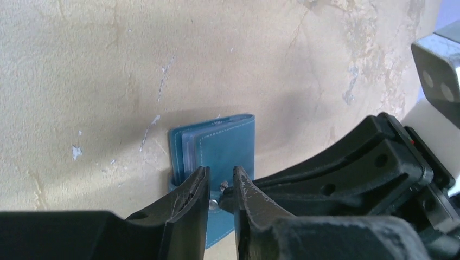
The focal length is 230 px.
Along the approach vector, what's the offset from the TCP to the blue card holder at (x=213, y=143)? -> 0.035 m
How far is the blue card holder laterally from where the fingertips are? -> left: 0.008 m
